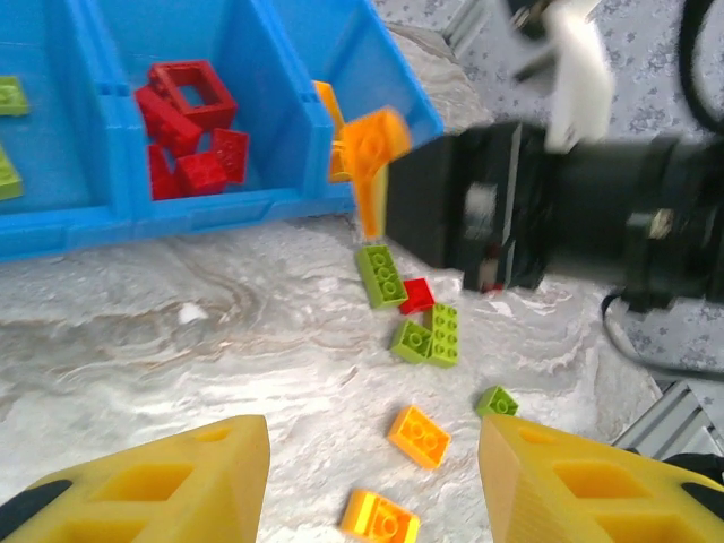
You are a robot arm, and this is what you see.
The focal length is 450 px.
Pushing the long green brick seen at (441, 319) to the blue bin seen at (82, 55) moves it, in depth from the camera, closer
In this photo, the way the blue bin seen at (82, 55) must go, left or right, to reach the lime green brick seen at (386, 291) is right.
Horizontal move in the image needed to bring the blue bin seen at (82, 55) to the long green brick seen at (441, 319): right.
